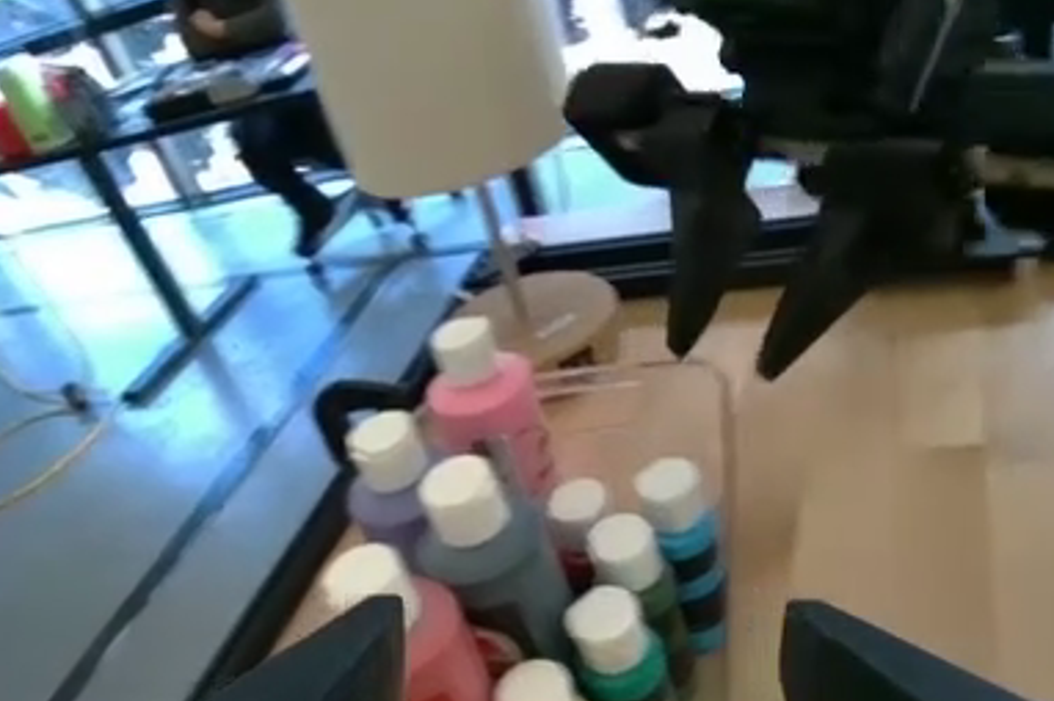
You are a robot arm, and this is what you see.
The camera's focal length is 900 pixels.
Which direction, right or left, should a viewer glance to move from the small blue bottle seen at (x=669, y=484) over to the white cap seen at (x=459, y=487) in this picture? Left
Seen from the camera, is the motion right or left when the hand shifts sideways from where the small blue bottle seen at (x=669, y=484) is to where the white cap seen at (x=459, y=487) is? Left
